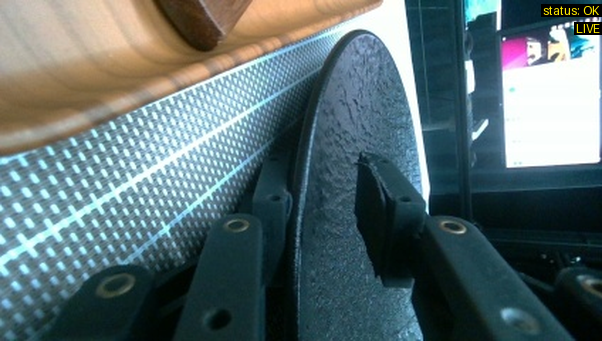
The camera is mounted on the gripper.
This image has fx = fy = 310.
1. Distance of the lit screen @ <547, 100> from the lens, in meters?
1.39 m.
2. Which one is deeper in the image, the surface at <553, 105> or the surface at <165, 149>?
The surface at <553, 105>.
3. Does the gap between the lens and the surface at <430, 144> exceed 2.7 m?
No.
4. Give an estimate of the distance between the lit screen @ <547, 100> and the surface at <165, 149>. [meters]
1.78 m.
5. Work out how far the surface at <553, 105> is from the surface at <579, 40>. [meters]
0.27 m.
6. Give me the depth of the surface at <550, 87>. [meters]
1.37 m.
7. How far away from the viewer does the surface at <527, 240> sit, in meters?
1.21 m.
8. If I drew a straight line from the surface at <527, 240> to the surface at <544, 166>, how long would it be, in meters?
0.48 m.
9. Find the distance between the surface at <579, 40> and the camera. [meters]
1.29 m.
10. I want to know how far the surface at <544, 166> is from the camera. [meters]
1.47 m.
